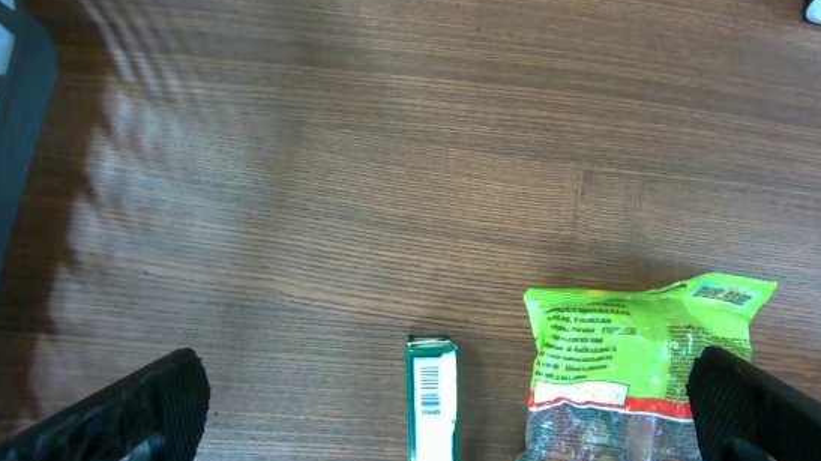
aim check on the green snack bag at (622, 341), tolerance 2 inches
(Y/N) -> N.
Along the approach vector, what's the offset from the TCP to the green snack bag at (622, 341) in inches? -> 5
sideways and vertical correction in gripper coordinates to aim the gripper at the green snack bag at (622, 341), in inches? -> right by 3 / down by 4
